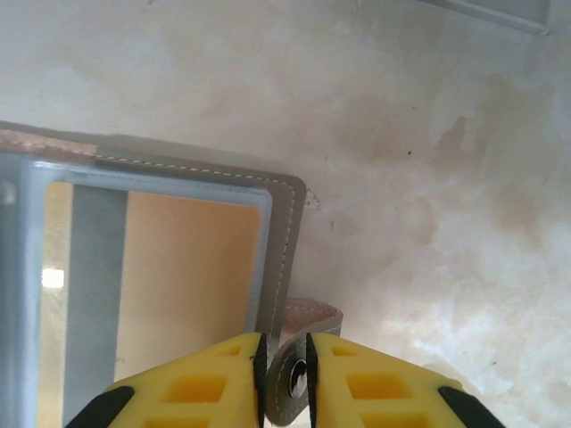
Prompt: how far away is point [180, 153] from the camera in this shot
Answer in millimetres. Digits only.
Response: 100

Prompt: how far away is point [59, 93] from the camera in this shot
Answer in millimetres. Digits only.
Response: 90

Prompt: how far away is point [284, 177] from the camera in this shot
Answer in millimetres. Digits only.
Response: 109

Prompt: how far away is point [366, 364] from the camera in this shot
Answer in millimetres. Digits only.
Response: 73

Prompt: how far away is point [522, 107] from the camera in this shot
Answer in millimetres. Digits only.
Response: 122

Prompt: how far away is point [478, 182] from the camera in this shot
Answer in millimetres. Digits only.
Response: 125

